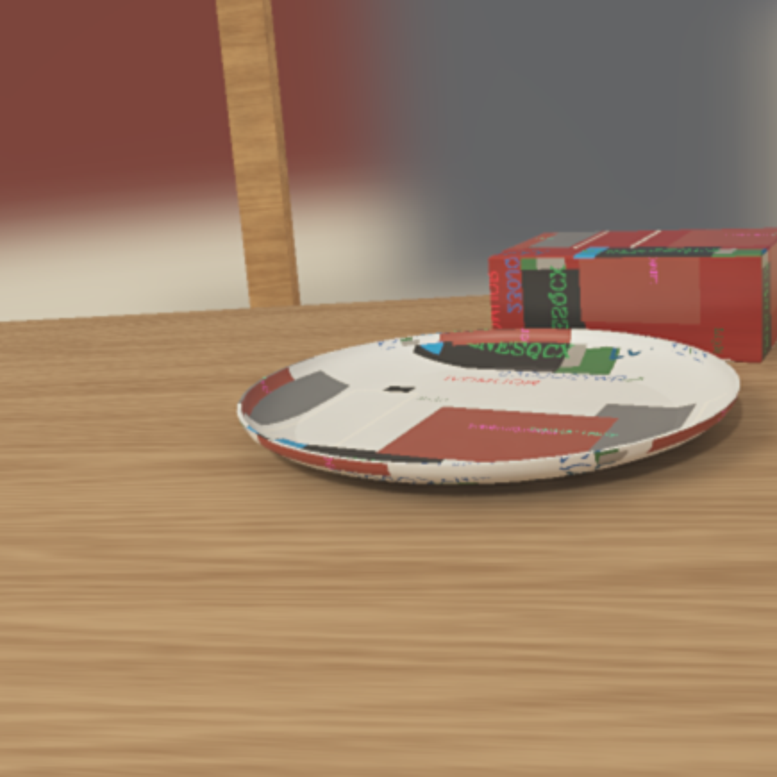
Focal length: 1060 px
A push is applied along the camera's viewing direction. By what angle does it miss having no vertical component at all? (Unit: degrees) 15
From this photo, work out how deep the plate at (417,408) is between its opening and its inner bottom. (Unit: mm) 11
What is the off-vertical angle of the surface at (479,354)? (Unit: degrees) 66
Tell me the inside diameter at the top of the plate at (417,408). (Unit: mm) 151
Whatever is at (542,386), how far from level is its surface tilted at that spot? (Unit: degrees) 0
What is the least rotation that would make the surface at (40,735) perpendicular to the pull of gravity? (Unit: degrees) 0
